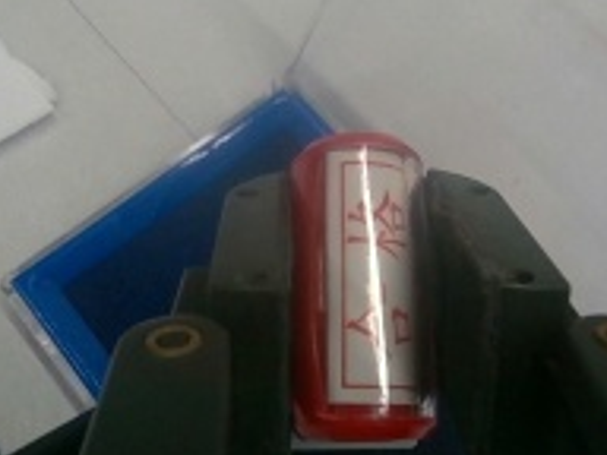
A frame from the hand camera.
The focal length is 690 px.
At what distance from the camera does the red cylindrical stamp at (x=355, y=279) appear? [millimetres]
90 mm
Which is closer to the camera if you compare point (x=472, y=371) and point (x=188, y=90)?
point (x=472, y=371)
Point (x=232, y=153) vs point (x=377, y=11), which is nearer the lens?
point (x=232, y=153)
